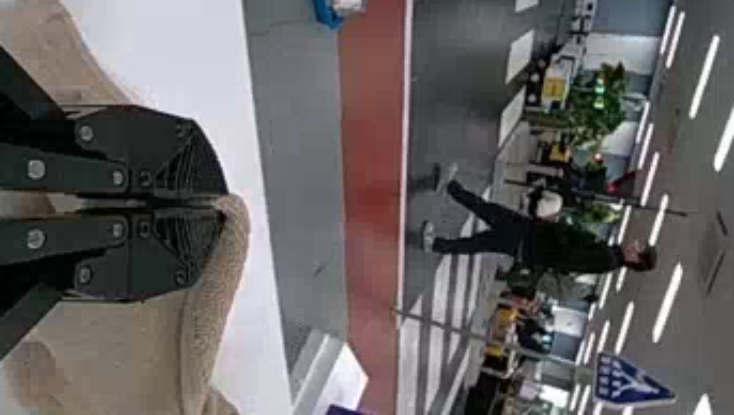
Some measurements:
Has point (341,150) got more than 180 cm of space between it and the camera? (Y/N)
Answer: Y
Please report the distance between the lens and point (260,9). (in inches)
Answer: 65.7 in
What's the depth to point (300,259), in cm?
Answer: 228.0 cm
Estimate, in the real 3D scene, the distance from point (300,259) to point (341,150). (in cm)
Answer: 60.5 cm
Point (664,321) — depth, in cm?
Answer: 640.2 cm
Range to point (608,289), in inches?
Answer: 385.7 in
